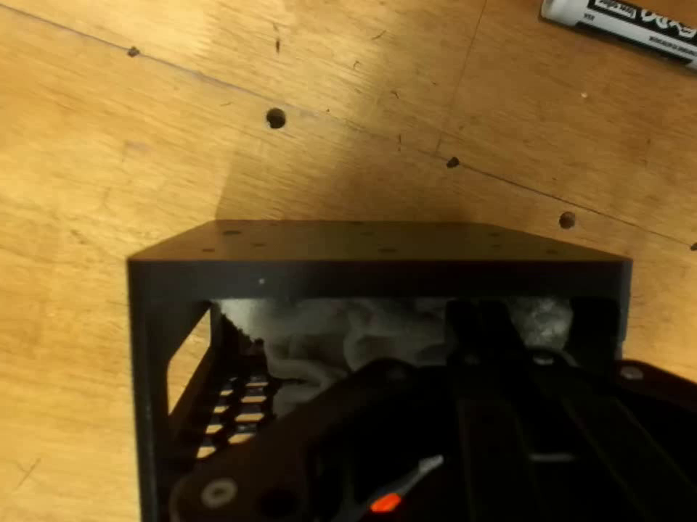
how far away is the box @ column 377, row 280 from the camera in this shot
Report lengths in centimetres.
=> 13 cm
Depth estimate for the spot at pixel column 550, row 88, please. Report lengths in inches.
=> 10 in
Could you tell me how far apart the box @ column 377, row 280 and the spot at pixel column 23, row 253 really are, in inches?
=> 8 in
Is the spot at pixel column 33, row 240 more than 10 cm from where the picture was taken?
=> yep
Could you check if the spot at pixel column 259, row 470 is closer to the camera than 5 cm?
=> nope
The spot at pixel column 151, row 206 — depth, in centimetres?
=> 26 cm
